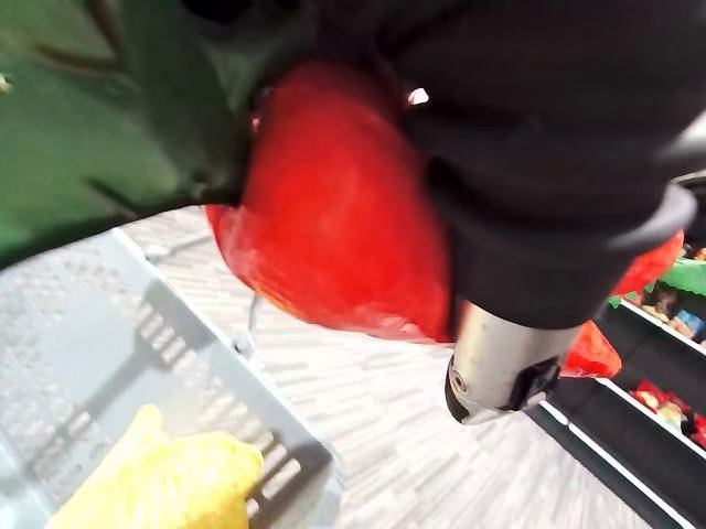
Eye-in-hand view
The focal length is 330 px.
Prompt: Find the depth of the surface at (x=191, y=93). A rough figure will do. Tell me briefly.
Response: I'd say 89 millimeters.

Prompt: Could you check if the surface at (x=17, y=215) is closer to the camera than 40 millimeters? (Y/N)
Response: N

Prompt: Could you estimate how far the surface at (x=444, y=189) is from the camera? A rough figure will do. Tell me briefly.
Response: It's about 87 millimeters away.

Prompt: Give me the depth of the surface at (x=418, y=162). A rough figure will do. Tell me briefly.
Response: Its depth is about 93 millimeters.

